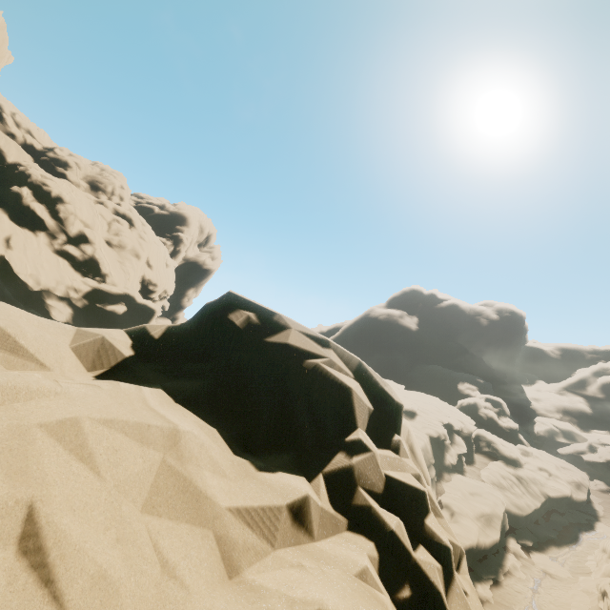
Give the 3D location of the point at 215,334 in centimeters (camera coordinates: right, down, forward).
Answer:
(-125, 41, 427)

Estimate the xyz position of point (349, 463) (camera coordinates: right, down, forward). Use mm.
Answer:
(521, 1867, 3588)

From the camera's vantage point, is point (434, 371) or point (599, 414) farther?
point (599, 414)

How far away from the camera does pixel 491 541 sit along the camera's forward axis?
24.8 m

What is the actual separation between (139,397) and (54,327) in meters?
1.56

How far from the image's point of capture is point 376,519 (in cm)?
331

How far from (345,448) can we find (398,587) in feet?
4.43

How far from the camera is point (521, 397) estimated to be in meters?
63.7

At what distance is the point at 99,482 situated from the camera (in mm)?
1881

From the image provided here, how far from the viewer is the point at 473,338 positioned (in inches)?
2837

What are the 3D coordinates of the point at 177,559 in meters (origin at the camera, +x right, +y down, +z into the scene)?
(-0.82, 1.63, 1.96)

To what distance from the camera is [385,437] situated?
4.54m

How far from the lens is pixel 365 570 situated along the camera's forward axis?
2.69 meters

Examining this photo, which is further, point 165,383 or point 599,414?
point 599,414

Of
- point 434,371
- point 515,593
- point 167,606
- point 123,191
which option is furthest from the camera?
point 434,371

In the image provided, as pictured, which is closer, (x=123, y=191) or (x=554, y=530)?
(x=554, y=530)

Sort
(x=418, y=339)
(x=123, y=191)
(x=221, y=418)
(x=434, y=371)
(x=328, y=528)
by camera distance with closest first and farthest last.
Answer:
(x=328, y=528), (x=221, y=418), (x=123, y=191), (x=434, y=371), (x=418, y=339)

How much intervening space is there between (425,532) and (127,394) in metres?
3.67

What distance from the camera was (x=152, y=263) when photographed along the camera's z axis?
45.8 meters

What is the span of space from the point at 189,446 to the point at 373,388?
309 centimetres

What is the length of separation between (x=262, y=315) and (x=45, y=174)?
50844 millimetres

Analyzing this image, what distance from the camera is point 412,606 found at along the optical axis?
118 inches

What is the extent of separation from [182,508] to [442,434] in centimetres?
3690
